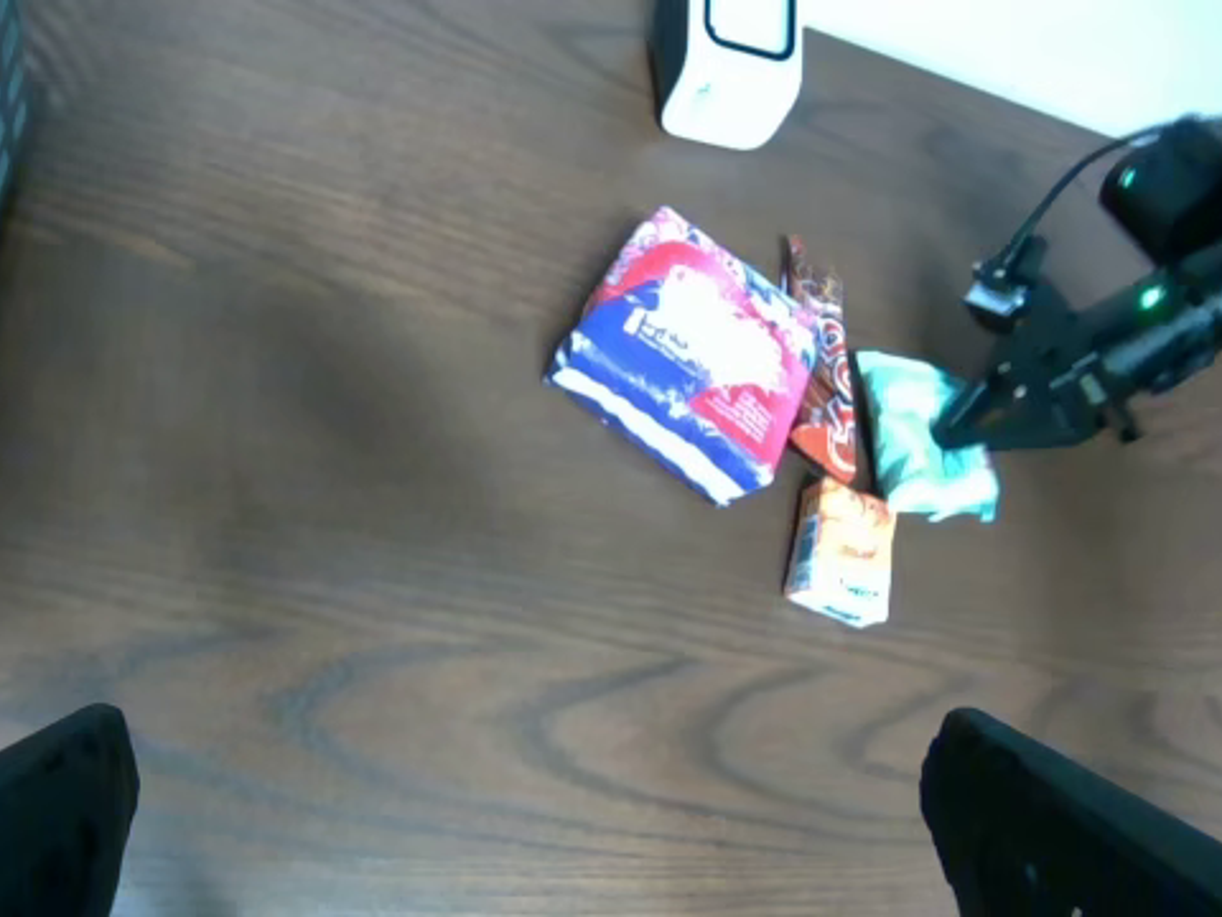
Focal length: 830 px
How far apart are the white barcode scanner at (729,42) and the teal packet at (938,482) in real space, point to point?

About 30.8 cm

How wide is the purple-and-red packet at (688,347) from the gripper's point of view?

About 13.6 cm

